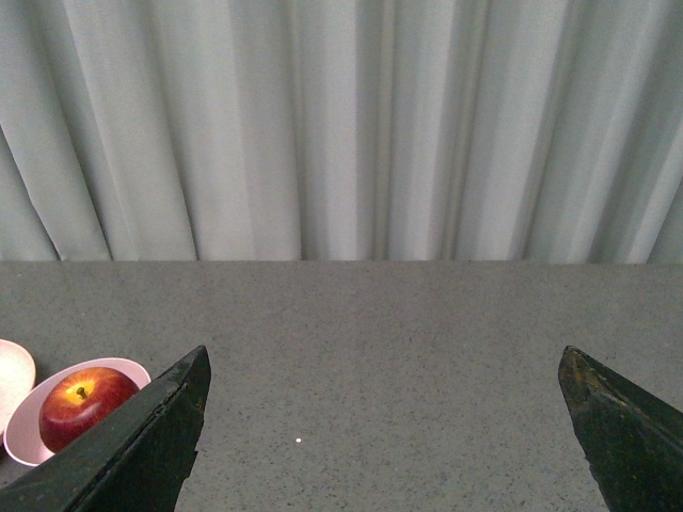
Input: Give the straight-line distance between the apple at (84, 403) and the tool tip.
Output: 34.7 cm
